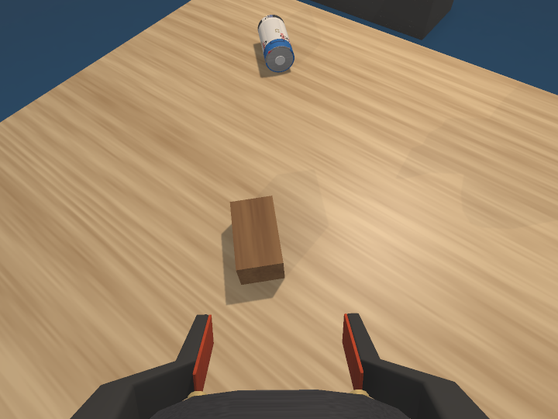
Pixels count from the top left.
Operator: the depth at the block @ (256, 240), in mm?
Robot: 223 millimetres
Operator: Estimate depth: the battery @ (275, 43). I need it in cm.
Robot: 32.2 centimetres
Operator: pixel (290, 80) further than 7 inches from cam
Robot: yes
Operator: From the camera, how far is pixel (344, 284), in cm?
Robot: 22.9 centimetres
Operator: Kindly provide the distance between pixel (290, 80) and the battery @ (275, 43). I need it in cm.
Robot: 3.2 centimetres
